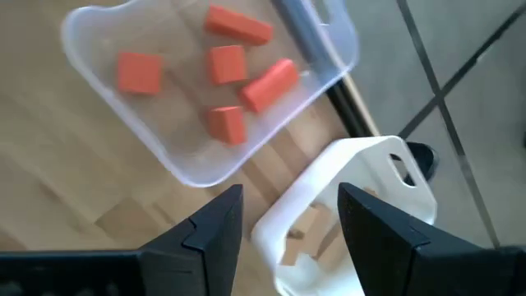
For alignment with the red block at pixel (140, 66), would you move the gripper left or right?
left
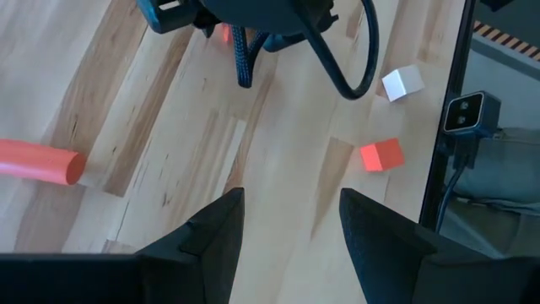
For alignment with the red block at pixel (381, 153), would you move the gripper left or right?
right
